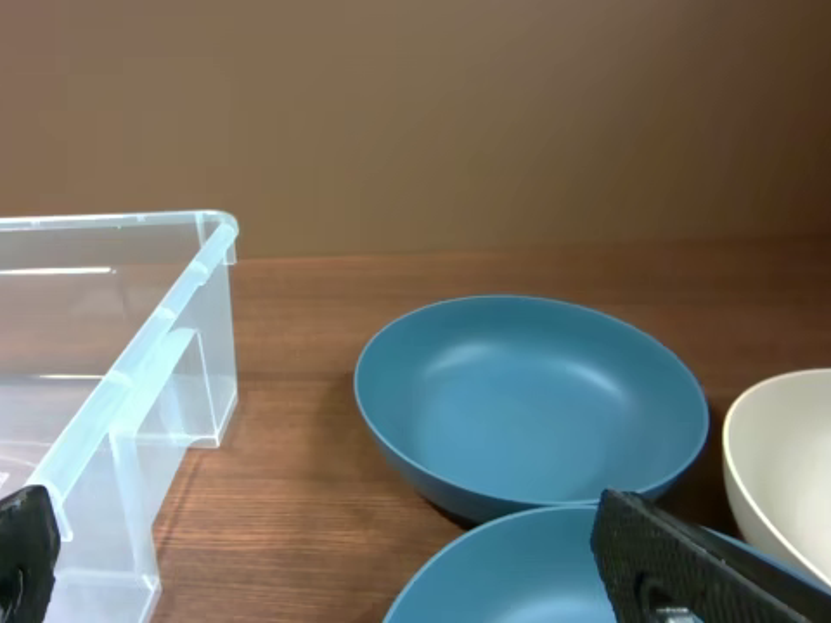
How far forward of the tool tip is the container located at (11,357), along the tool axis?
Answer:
Roughly 31.6 cm ahead of the tips.
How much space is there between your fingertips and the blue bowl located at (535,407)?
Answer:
approx 32.1 cm
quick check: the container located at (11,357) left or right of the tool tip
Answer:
Confirmed: left.
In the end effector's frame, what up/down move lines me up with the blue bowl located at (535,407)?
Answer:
Move the gripper 14.9 cm down.
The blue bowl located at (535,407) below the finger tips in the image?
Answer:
No.
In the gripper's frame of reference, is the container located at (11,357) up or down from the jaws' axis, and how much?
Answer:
Go 14.9 cm down.
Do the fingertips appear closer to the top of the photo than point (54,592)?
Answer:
Yes.
